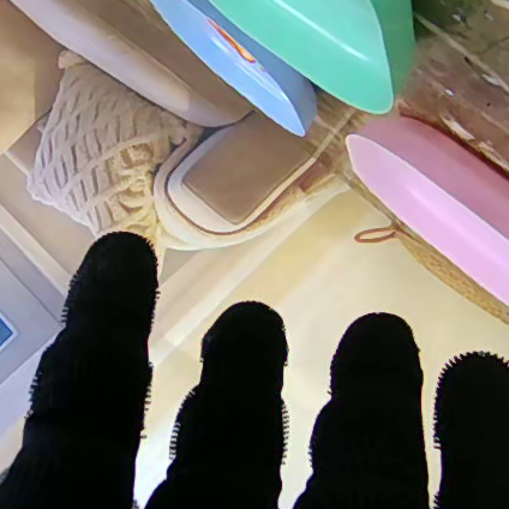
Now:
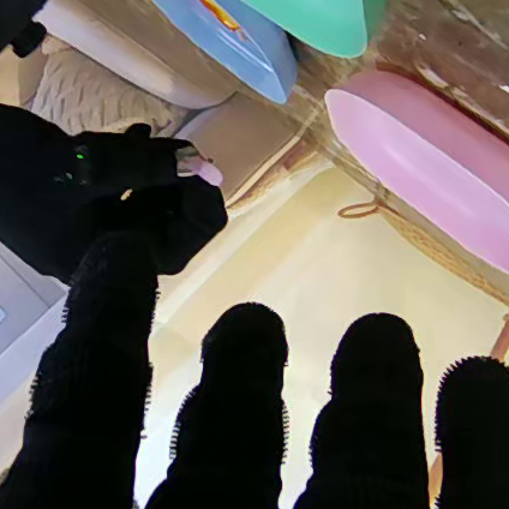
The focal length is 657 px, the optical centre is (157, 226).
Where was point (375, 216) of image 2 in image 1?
[391, 241]
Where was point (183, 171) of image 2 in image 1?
moved
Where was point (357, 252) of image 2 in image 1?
[372, 275]
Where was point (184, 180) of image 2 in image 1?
moved
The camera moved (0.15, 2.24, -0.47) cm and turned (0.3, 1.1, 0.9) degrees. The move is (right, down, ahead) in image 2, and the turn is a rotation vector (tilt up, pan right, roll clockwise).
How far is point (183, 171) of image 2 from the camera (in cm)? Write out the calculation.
Match in image 1: it moved, so can't triangulate
Depth by eye: about 30.2 cm
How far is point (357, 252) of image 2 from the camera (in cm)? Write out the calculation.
Match in image 1: (372, 275)
Lens distortion: small
With the camera's turn undone = (372, 275) rotated by (-0.3, -1.1, -0.9) degrees = (359, 275)
Shift in y = 275 - 252 = 23 px
Pixels from centre = 275 - 226 = 49 px
Depth = (focal length * move down - pixels from centre * move ahead) / shift = (657 * 2.24 - 49 * (-0.47)) / 23 = (1471.68 - (-23.03)) / 23 = 1494.71 / 23 = 65.0 cm
